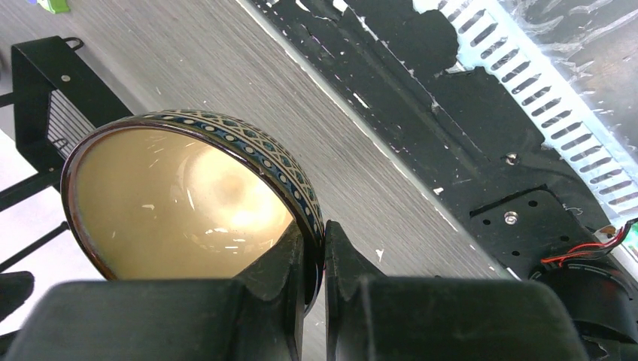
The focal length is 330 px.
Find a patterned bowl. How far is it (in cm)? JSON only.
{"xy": [186, 189], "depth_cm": 17.0}
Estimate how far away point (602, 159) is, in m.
0.221
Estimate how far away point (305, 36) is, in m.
0.273
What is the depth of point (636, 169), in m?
0.216
